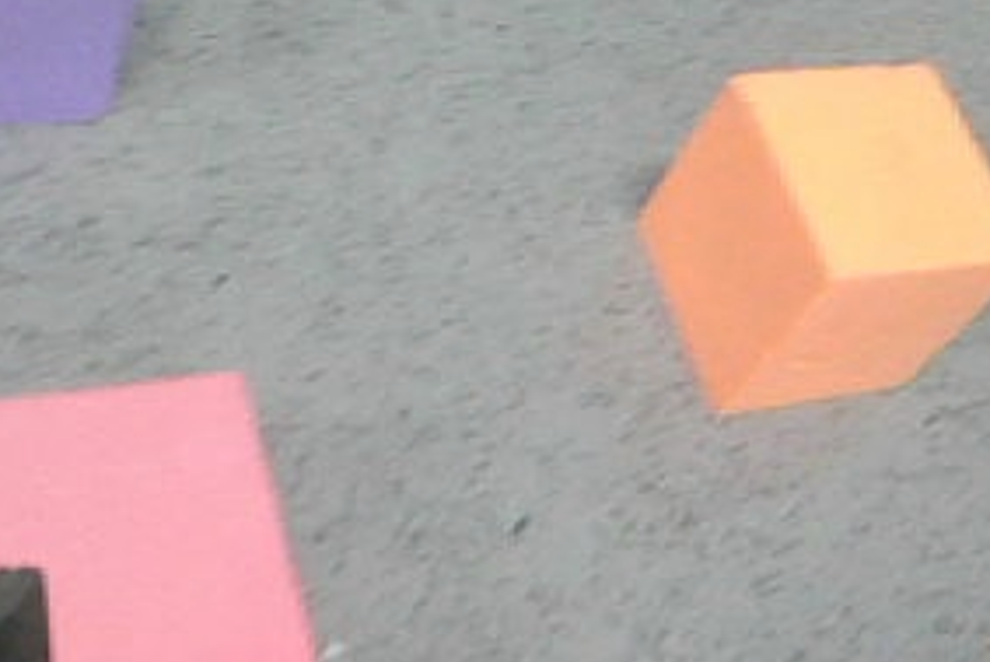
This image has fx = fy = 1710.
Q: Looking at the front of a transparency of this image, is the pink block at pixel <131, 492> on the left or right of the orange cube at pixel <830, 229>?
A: left
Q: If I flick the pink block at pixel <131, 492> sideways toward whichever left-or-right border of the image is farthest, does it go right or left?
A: right
